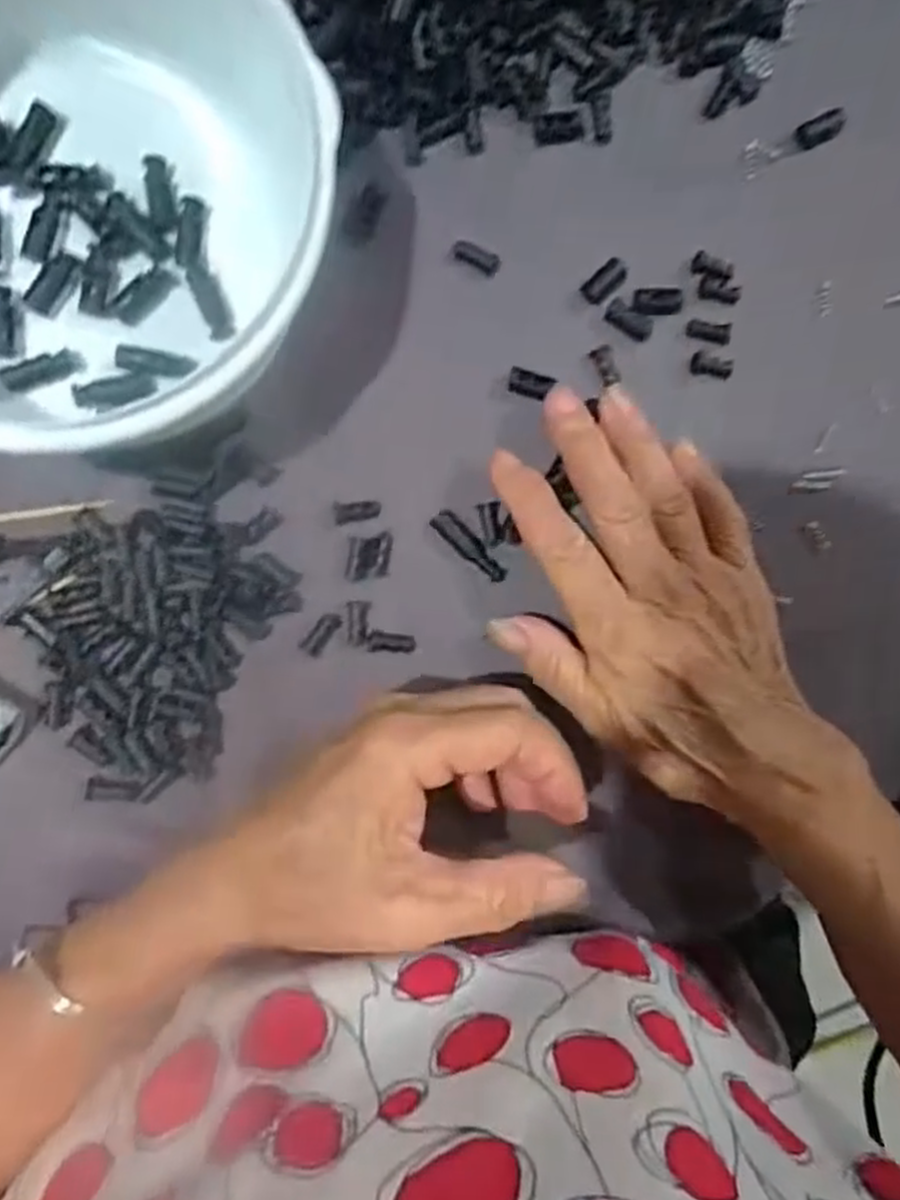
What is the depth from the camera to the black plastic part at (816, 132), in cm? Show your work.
Opposite edges: (794, 142), (846, 115)
Real size across the line of sight ≈ 2.3 cm
Size in pixels = √((846 - 794)² + (142 - 115)²) = 59 px
Focal length ≈ 790 px
Distance from the camera = focal length · real size / size in pixels = 790 · 2.3 / 59 = 30.8 cm
